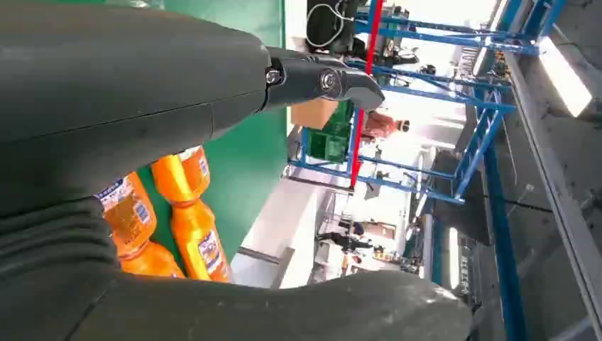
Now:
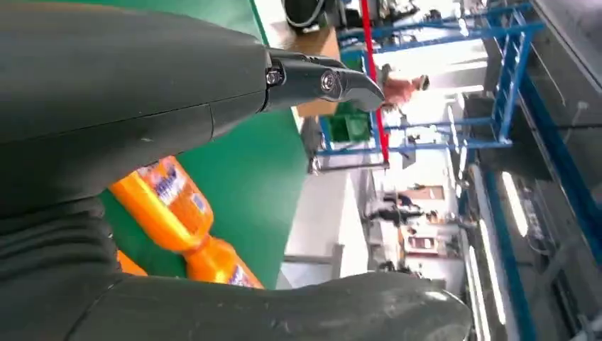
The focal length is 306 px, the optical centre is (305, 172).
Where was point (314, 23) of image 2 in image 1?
[326, 48]
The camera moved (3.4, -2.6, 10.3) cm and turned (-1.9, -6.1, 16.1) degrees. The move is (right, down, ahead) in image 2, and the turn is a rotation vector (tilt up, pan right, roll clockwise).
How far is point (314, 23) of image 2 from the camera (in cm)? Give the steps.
In image 1: (326, 48)
Lens distortion: small
Corrected for the turn = (326, 48) rotated by (1.9, 6.1, -16.1) degrees = (322, 30)
Parallax in x = 322 - 314 = 8 px, too small to triangulate
Estimated depth ≈ 99.7 cm
